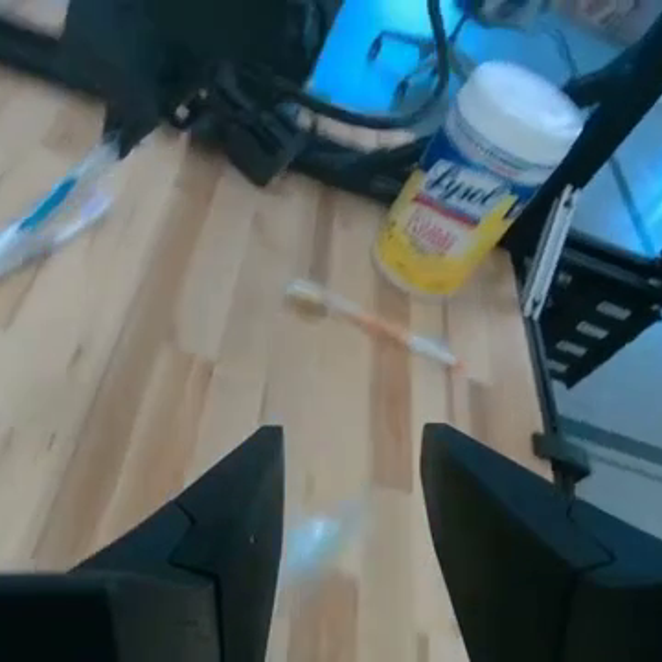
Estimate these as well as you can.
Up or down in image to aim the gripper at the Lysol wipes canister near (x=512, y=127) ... Up
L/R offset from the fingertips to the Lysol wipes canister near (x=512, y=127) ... Right by 15.6 cm
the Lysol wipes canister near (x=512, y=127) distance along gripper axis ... 41.4 cm
